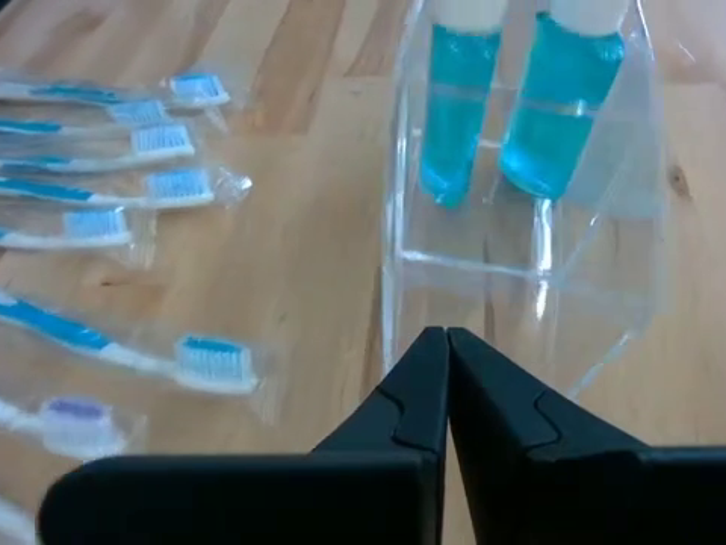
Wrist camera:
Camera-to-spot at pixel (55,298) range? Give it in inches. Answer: ~9 inches
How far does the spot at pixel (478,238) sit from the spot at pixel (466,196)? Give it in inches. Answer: ~1 inch
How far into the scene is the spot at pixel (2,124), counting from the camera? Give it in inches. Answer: ~12 inches
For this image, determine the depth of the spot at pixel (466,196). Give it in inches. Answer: ~8 inches
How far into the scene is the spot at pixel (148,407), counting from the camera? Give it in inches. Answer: ~7 inches
